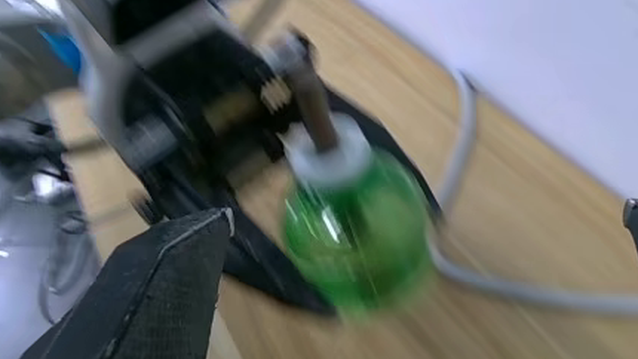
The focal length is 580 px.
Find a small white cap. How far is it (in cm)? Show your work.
Location: (340, 166)
Opposite edges: (290, 165), (367, 142)
Size in pixels = √((367 - 290)² + (165 - 142)²) = 80 px
Actual size ≈ 2.3 cm
Distance = focal length × actual size / size in pixels = 580 × 2.3 / 80 = 16.7 cm
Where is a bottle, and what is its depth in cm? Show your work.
Location: (356, 208)
Opposite edges: (286, 151), (419, 288)
Size in pixels = √((419 - 286)² + (288 - 151)²) = 191 px
Actual size ≈ 5.7 cm
Distance = focal length × actual size / size in pixels = 580 × 5.7 / 191 = 17.3 cm
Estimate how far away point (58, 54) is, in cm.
23.4
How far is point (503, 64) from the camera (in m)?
0.405
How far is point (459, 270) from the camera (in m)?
0.336
